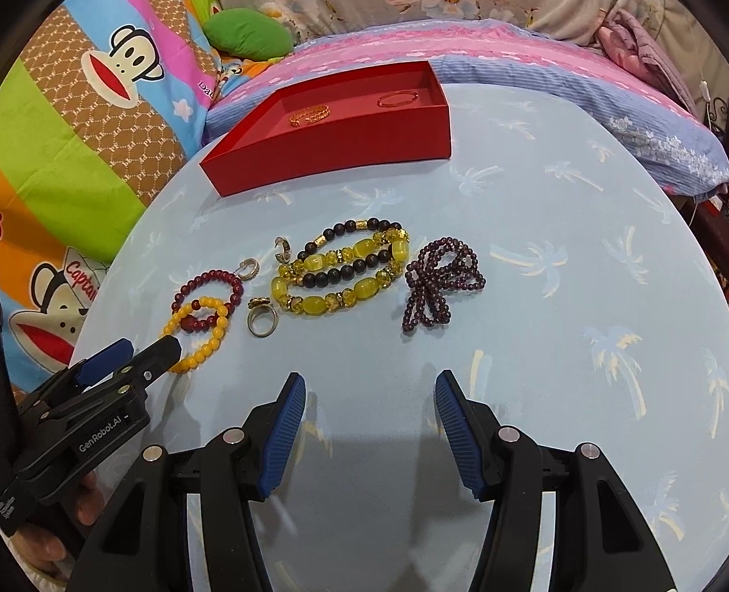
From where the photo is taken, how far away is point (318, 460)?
12.0 cm

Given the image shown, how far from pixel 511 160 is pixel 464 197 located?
7.4 centimetres

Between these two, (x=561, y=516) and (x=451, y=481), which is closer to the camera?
(x=561, y=516)

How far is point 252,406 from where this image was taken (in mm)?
143

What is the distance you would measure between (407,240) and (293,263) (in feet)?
0.242

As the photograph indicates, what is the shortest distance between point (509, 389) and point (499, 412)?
0.012 m

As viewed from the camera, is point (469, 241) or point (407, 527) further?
point (469, 241)

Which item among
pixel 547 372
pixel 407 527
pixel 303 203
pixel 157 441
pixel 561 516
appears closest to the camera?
pixel 561 516

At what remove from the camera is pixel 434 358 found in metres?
0.136

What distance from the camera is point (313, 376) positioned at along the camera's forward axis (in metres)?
0.146

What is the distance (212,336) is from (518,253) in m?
0.204

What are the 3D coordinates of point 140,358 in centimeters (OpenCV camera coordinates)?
(-12.7, 3.4, 12.6)

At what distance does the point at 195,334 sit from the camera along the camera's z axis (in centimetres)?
18.2

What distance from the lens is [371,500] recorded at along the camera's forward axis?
10.5 cm

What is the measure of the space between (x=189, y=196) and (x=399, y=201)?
0.286 metres

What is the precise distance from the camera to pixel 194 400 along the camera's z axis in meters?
0.152

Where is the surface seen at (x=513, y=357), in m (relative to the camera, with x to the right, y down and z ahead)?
(0.072, 0.030, 0.126)

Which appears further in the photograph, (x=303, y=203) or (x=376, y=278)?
(x=303, y=203)

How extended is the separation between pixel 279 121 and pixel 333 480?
466 mm

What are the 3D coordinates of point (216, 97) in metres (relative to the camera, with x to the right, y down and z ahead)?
(-0.358, -0.481, 0.513)

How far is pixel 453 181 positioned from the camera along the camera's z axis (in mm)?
207

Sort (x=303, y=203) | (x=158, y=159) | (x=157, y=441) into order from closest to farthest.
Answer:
1. (x=157, y=441)
2. (x=303, y=203)
3. (x=158, y=159)

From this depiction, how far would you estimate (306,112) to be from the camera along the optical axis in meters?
0.374
